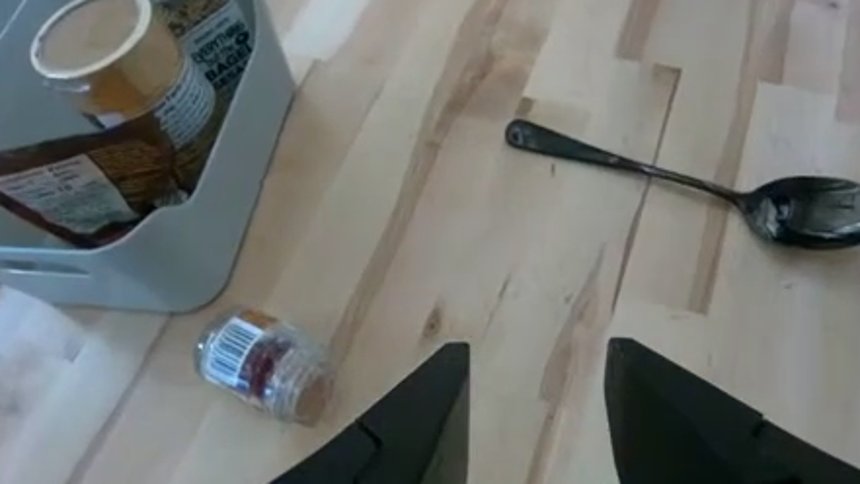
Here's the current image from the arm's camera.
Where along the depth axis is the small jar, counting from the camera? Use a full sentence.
The small jar has a depth from the camera of 28.2 centimeters.
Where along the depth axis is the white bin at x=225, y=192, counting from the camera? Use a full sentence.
The white bin has a depth from the camera of 33.4 centimeters.
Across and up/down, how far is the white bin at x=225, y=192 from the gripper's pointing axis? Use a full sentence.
Aligning the claw with the white bin at x=225, y=192 in the gripper frame takes 14.8 centimeters to the left and 2.7 centimeters down.
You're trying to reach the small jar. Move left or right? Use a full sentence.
To grasp the small jar, the jaws have to slide left.
